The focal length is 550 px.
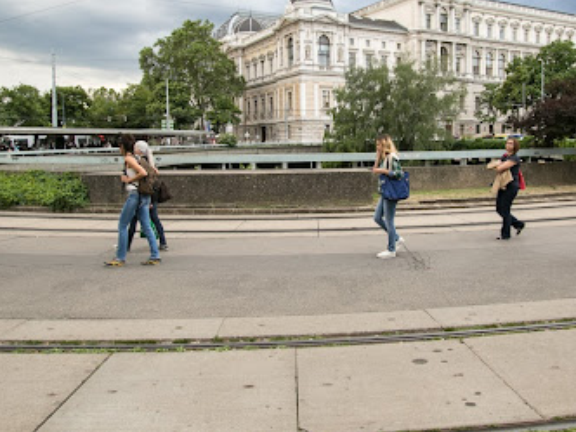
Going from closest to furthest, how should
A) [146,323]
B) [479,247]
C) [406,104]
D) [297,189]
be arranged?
[146,323], [479,247], [297,189], [406,104]

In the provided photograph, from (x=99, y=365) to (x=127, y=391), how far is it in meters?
0.65

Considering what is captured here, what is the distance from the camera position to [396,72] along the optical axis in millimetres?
26728

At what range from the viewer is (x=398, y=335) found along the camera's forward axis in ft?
16.5

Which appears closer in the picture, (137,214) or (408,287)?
(408,287)

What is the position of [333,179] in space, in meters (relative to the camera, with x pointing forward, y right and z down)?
(13.87, 1.20, -0.96)

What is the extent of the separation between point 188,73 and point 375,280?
232ft

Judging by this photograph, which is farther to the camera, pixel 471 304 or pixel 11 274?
pixel 11 274

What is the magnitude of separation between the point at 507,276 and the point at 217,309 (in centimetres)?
362

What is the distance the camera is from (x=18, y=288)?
23.4ft

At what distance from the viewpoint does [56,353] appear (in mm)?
4988

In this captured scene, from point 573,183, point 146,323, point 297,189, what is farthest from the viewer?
point 573,183

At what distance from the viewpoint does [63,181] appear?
49.2 feet

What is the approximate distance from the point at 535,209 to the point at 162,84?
66.1m

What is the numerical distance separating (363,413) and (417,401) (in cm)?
41

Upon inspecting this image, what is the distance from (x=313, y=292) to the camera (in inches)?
256

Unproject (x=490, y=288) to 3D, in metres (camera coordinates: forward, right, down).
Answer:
(6.37, 2.38, 0.84)

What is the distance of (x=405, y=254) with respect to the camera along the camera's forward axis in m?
8.43

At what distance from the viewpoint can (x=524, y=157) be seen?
19.2 meters

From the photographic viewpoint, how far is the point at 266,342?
500cm

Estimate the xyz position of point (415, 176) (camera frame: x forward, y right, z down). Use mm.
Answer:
(16563, 3951, -1252)

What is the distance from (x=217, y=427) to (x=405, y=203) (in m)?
11.8

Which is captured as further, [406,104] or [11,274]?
[406,104]
